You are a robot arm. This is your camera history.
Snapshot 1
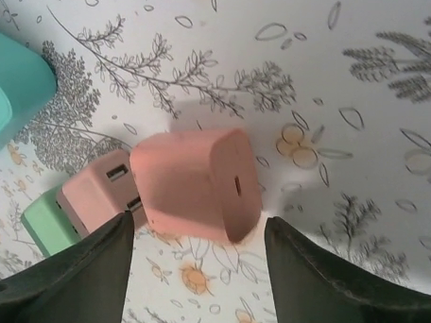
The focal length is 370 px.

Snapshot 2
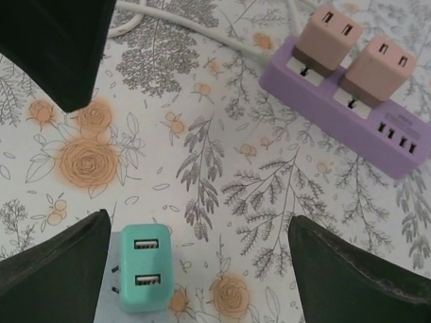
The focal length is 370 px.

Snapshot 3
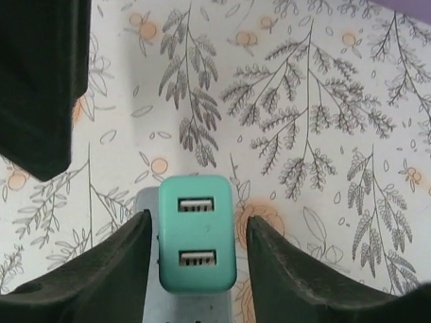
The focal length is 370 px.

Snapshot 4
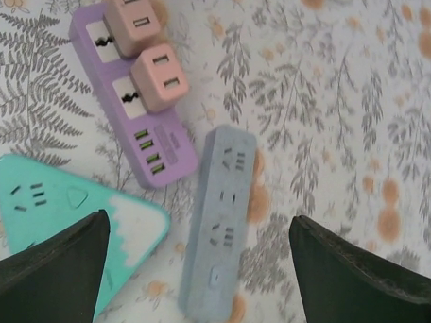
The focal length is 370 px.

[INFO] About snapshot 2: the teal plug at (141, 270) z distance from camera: 18.4 cm
